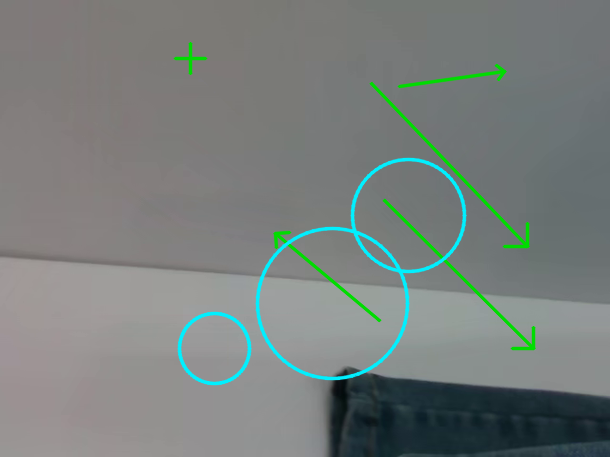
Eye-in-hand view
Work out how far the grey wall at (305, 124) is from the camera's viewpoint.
32.5cm

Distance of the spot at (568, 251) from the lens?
41.1cm

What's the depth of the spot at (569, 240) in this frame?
40.3cm

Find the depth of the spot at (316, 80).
30.6cm

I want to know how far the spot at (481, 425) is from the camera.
34.6cm

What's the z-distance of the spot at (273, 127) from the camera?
32.5cm

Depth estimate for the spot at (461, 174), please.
35.6cm

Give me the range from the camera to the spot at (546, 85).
31.8cm

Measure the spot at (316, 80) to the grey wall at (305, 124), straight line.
2.8cm

